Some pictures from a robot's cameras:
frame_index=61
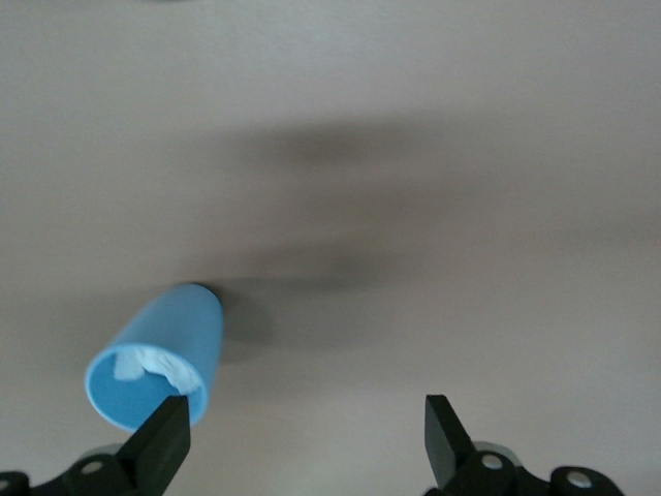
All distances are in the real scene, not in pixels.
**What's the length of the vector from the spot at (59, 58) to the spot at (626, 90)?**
Best guess: 16.3 inches.

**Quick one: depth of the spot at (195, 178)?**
I'd say 12.5 inches.

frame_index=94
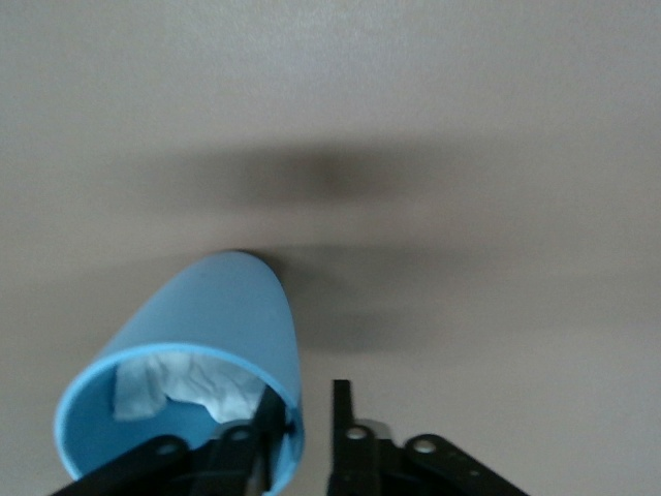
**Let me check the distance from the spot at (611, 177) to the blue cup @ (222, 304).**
Estimated: 8.1 inches.

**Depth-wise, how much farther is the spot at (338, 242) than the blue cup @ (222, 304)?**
The spot at (338, 242) sits 2.8 inches further back.

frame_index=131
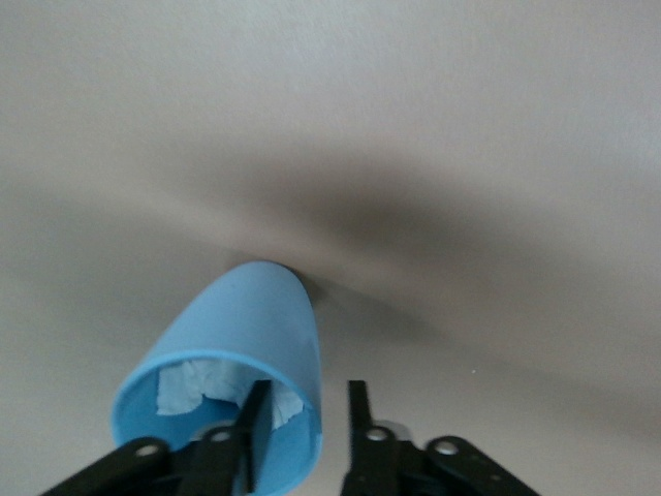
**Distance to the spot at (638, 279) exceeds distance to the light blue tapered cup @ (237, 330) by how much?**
I'd say 3.5 inches.

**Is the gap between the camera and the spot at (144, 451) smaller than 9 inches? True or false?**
true

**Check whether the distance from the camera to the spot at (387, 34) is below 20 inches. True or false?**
true

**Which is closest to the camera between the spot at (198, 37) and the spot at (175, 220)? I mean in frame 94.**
Looks like the spot at (198, 37).

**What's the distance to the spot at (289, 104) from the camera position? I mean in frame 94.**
That's 7.6 inches.

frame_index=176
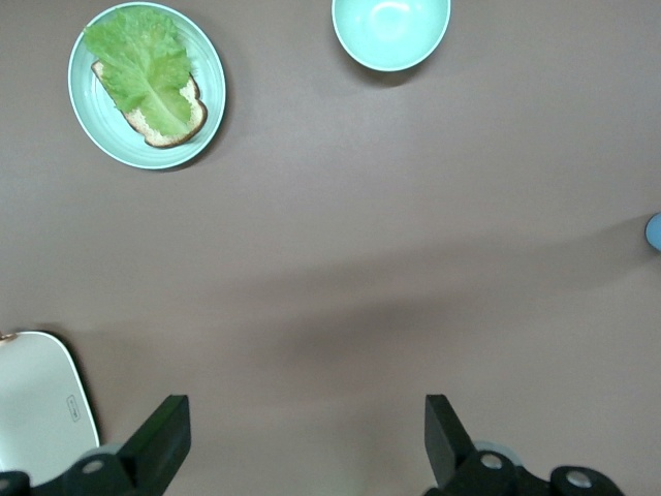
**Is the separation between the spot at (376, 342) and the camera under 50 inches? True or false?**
true

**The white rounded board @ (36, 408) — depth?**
Around 23.5 inches.

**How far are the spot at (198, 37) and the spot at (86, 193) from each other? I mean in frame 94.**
3.8 inches or so.

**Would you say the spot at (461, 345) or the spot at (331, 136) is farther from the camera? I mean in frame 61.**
I'd go with the spot at (461, 345).

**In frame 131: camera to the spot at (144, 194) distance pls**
8.7 inches or so.

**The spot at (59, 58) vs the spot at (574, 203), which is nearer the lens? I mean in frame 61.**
The spot at (59, 58).

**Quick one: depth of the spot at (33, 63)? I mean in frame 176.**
The spot at (33, 63) sits about 20.8 inches away.

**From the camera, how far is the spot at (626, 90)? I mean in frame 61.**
Roughly 11.8 inches from the viewpoint.

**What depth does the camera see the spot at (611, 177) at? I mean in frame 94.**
The camera is 8.2 inches from the spot at (611, 177).

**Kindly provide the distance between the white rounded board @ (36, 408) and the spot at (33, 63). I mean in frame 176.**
That's roughly 19.4 inches.

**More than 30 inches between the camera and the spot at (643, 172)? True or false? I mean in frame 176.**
false

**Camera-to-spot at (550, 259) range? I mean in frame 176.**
That's 22.1 inches.

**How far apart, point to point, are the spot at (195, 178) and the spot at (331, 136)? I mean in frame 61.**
I get 4.4 inches.

